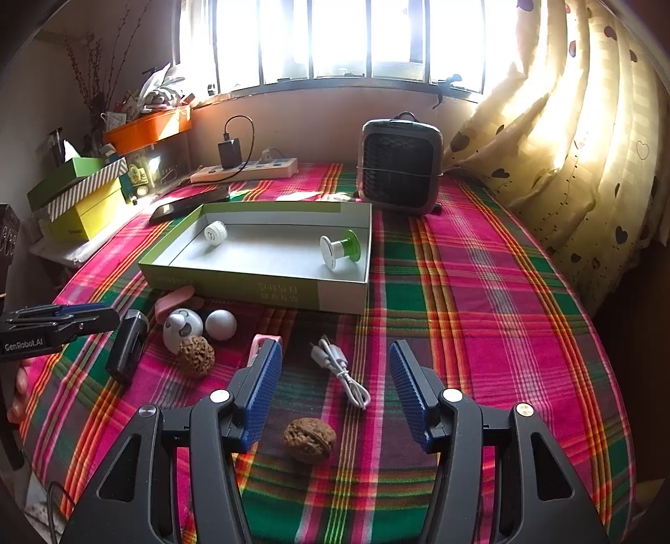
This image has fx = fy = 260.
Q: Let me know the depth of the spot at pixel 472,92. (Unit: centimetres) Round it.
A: That's 42 centimetres.
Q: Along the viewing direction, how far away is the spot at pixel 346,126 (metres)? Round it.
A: 0.54 metres.
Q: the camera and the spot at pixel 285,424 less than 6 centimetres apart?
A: No.
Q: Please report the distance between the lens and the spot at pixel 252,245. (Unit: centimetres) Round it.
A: 30 centimetres.
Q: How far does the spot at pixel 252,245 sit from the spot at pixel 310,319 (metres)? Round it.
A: It comes to 0.14 metres.
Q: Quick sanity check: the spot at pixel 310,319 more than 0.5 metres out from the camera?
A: No.
